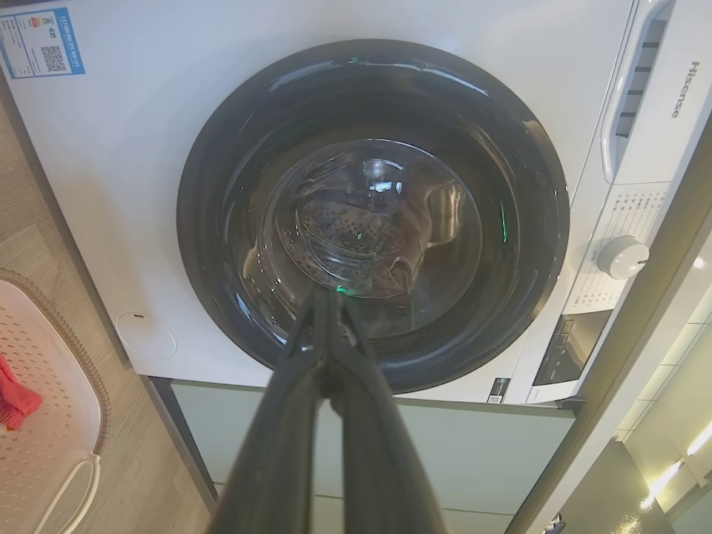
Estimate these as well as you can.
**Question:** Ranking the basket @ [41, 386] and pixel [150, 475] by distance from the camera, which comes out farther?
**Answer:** Pixel [150, 475]

